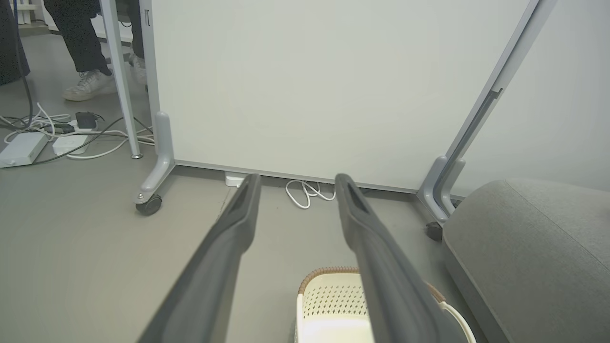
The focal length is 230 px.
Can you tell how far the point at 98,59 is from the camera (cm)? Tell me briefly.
Depth: 127.7 centimetres.
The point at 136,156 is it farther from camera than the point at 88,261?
yes
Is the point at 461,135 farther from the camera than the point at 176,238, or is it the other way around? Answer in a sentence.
The farther one is the point at 461,135.
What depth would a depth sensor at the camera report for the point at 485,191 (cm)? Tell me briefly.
Close to 57.8 centimetres.
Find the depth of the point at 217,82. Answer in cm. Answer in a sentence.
It's roughly 66.4 centimetres from the lens.
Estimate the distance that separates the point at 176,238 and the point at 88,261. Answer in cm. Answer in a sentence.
I get 19.0 centimetres.
